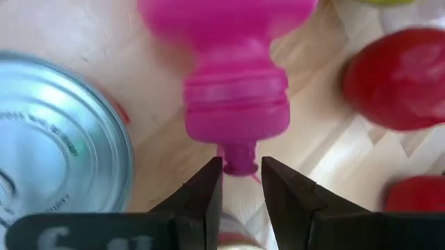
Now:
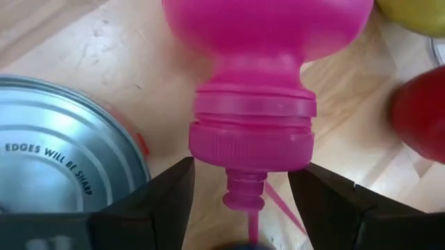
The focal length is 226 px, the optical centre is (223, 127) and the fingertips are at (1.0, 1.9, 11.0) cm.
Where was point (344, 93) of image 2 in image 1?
[297, 65]
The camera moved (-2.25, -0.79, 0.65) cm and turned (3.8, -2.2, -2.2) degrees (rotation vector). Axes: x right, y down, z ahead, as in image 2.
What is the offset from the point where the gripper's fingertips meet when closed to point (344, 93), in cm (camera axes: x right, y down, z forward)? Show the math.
Match in image 1: (297, 65)
Lens distortion: small
With the camera's turn undone = (297, 65) rotated by (-3.8, 2.2, 2.2) degrees = (308, 83)
Parallax in x = 308 - 344 = -36 px
Pixels from centre = 308 - 223 = 85 px
Depth = (focal length * move right - pixels from centre * move ahead) / parallax = (226 * (-2.25) - 85 * 0.65) / (-36) = (-508.5 - 55.25) / (-36) = -563.75 / (-36) = 15.7 cm
Right of the camera = (x - centre x) * depth / focal length = (344 - 223) * 15.7 / 226 = 8.4 cm
Down from the camera = (y - centre y) * depth / focal length = (93 - 127) * 15.7 / 226 = -2.4 cm
From the fingertips = (right, down, depth) - fingertips = (8.4, -2.4, 15.7) - (1.0, 1.9, 11.0) = (7.4, -4.3, 4.7) cm
Between the fingers? no
